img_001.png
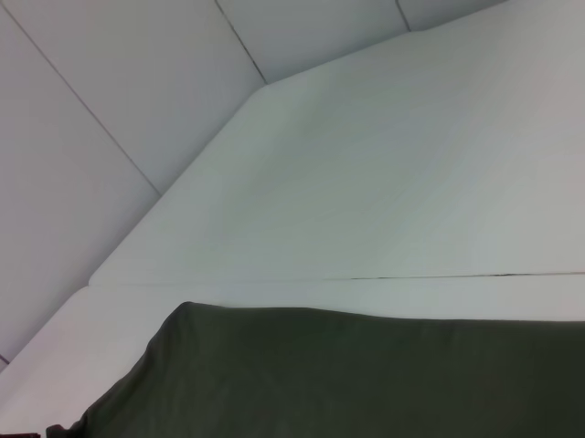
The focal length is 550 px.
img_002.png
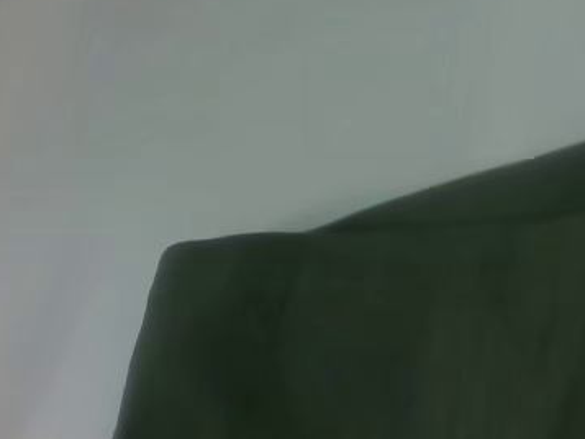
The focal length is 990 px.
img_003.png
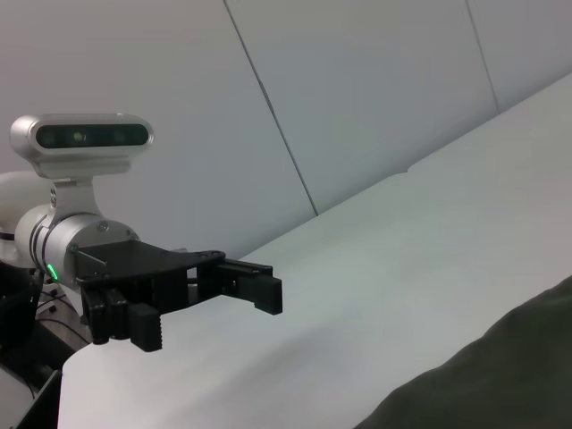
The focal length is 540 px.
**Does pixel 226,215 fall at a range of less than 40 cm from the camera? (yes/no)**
No.

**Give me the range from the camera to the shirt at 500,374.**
39.2 cm.

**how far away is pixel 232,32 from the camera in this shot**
78.9 cm.

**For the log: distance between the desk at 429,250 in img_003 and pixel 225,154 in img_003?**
36.1 cm.

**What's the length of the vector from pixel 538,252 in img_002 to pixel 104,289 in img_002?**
27.6 cm.

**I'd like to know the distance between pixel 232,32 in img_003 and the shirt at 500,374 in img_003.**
59.8 cm.

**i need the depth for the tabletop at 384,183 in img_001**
63.8 cm.

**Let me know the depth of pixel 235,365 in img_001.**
52.8 cm.

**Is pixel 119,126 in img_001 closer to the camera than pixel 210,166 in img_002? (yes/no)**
No.

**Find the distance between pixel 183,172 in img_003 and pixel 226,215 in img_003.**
9.5 cm.

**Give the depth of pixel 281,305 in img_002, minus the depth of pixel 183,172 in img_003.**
-51.2 cm.

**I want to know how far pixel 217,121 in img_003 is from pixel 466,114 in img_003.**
43.9 cm.

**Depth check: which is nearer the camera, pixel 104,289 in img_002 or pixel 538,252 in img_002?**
Pixel 538,252 in img_002.

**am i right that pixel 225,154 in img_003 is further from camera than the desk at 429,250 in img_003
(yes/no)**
Yes.

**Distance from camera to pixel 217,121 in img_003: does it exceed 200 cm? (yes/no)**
No.

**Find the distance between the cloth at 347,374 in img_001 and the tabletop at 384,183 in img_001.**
26.4 cm.

